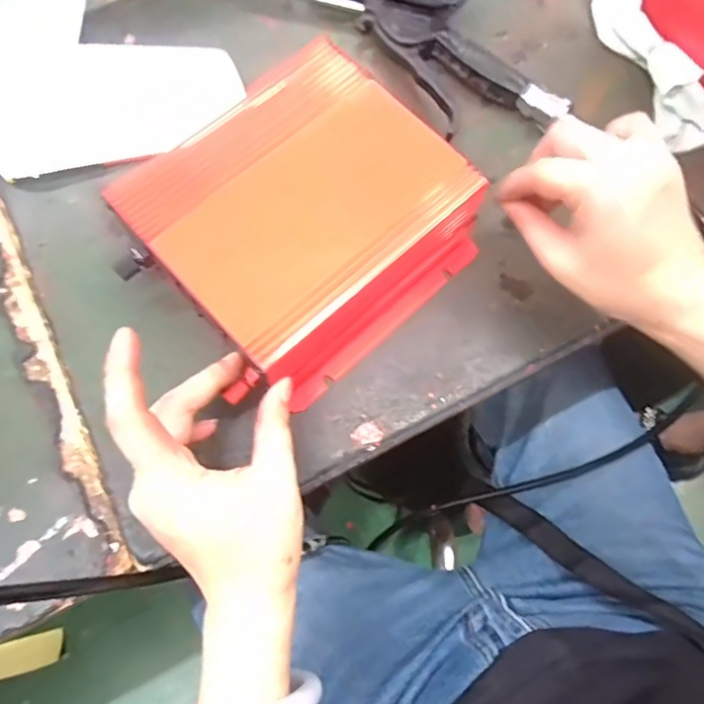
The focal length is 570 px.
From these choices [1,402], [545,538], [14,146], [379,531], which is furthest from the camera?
[379,531]

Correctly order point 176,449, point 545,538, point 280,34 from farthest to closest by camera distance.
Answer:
point 545,538, point 280,34, point 176,449

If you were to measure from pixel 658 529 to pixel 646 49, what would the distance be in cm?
37.9

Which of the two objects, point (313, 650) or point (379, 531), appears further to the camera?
point (379, 531)

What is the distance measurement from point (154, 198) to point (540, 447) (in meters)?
0.42

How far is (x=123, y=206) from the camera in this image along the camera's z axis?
31.1cm

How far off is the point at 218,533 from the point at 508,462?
1.231 feet

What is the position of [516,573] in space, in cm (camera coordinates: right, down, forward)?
(13.9, 18.8, 48.1)

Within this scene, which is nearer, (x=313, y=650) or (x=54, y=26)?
(x=54, y=26)

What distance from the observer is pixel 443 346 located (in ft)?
1.20

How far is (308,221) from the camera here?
13.27 inches

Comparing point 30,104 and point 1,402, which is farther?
point 30,104

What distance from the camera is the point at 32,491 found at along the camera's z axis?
0.33m

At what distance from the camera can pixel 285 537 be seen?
11.35 inches

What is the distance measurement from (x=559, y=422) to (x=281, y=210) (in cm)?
37.6

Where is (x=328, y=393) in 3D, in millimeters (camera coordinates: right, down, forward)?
(-14, 25, 352)

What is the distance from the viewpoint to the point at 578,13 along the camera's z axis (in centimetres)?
44.1

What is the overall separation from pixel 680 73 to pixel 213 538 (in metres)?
0.42

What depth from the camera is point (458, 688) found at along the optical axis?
37.2 cm

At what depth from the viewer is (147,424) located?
0.851 ft

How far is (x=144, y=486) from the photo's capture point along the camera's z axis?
269mm

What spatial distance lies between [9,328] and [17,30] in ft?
0.69

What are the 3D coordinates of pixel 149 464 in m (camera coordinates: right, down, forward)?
(-0.093, 0.051, 0.261)
